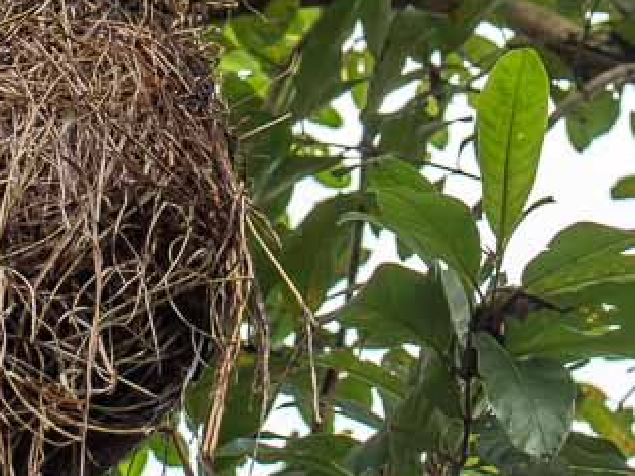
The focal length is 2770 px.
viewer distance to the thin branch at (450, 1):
1.33 m
